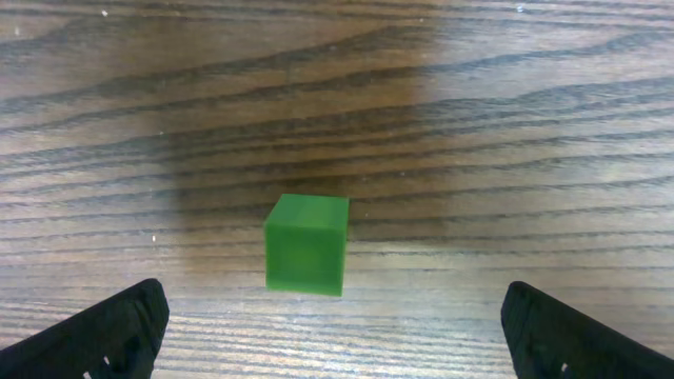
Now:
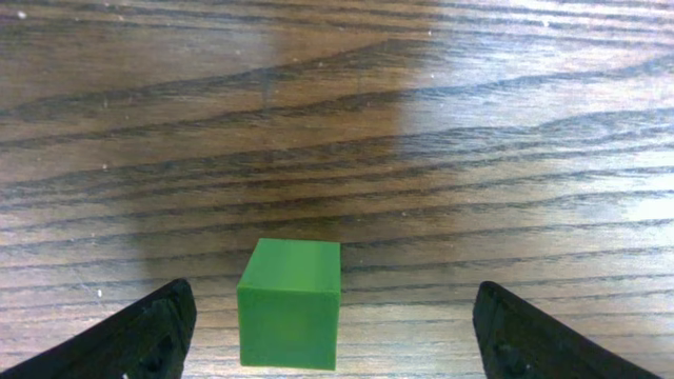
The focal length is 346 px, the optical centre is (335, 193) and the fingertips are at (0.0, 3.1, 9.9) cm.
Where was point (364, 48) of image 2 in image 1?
[368, 34]
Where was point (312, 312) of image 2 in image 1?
[323, 245]
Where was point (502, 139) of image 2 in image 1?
[485, 109]
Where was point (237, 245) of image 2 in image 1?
[263, 200]
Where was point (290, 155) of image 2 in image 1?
[308, 123]
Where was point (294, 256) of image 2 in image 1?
[309, 205]
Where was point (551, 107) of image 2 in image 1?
[527, 81]
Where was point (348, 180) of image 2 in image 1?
[355, 144]
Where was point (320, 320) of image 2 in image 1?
[330, 252]
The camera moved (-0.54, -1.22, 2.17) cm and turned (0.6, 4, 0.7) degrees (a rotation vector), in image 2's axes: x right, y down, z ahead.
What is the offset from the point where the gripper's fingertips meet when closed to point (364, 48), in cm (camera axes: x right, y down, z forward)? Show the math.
Match in image 1: (368, 34)
Lens distortion: small
With the camera's turn undone = (368, 34) rotated by (-0.6, -4, -0.7) degrees = (342, 39)
Shift in x = 342 − 364 = -22 px
Pixels from centre = 342 − 335 = 7 px
Depth = (focal length × move right − pixels from centre × move ahead) ÷ shift = (346 × (-0.54) − 7 × 2.17) ÷ (-22) = (-186.84 − 15.19) ÷ (-22) = -202.03 ÷ (-22) = 9.2 cm
Right of the camera = (x − centre x) × depth ÷ focal length = (364 − 335) × 9.2 ÷ 346 = 0.8 cm
Down from the camera = (y − centre y) × depth ÷ focal length = (48 − 193) × 9.2 ÷ 346 = -3.9 cm
From the fingertips = (right, down, depth) − fingertips = (0.8, -3.9, 9.2) − (0.0, 3.1, 9.9) = (0.8, -7.0, -0.7) cm
If I closed now, would that point be between the fingertips? no
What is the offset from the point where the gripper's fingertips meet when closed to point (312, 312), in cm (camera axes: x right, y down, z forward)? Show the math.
Match in image 1: (323, 245)
Lens distortion: small
With the camera's turn undone = (323, 245) rotated by (-0.6, -4, -0.7) degrees = (299, 249)
Shift in y = 249 − 312 = -63 px
Pixels from centre = 249 − 193 = 56 px
Depth = (focal length × move down − pixels from centre × move ahead) ÷ shift = (346 × (-1.22) − 56 × 2.17) ÷ (-63) = (-422.12 − 121.52) ÷ (-63) = -543.64 ÷ (-63) = 8.6 cm
Right of the camera = (x − centre x) × depth ÷ focal length = (312 − 335) × 8.6 ÷ 346 = -0.6 cm
Down from the camera = (y − centre y) × depth ÷ focal length = (312 − 193) × 8.6 ÷ 346 = 3.0 cm
From the fingertips = (right, down, depth) − fingertips = (-0.6, 3.0, 8.6) − (0.0, 3.1, 9.9) = (-0.6, -0.1, -1.3) cm
If I closed now, would that point be between the fingertips? yes
